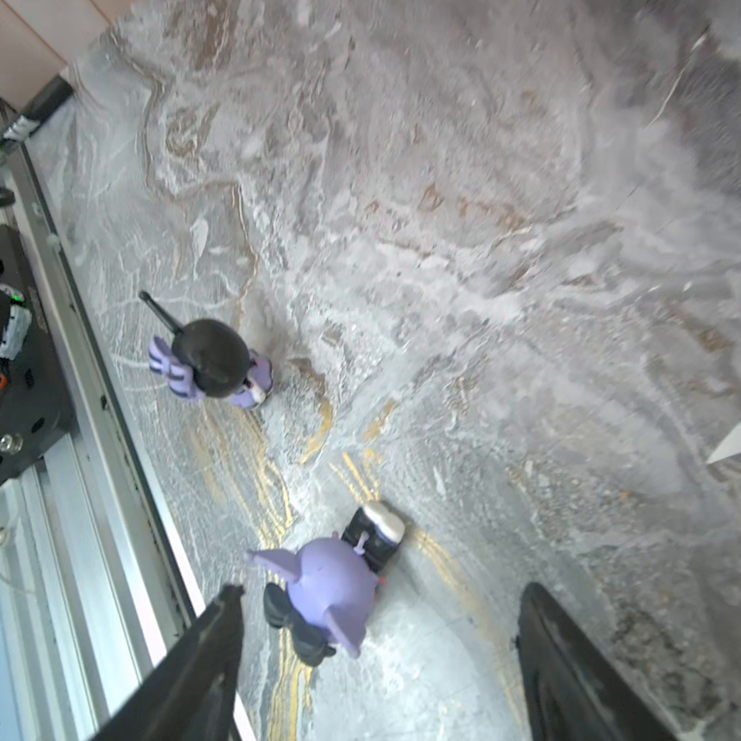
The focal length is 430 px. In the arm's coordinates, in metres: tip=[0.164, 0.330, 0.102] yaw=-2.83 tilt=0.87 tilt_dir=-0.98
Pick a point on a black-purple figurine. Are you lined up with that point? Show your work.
Black-purple figurine: at (207, 363)
Where the gripper would land if lowered straight down: (457, 577)
Offset right in the picture: about -0.093 m
Offset up in the picture: about 0.078 m
Picture right, in the arm's axes = (cos(yaw), sin(yaw)) = (cos(-2.83), sin(-2.83)) = (-0.952, -0.307)
Picture up, in the arm's axes = (-sin(yaw), cos(yaw)) = (0.307, -0.952)
Move = offset right * picture right + offset up * picture up = -0.093 * (-0.952, -0.307) + 0.078 * (0.307, -0.952) = (0.112, -0.046) m
New position = tip + move = (0.164, 0.330) + (0.112, -0.046) = (0.276, 0.284) m
Length of the move = sqrt(0.112^2 + (-0.046)^2) = 0.121 m
Lined up (within 0.02 m)? 0.121 >= 0.02, so no
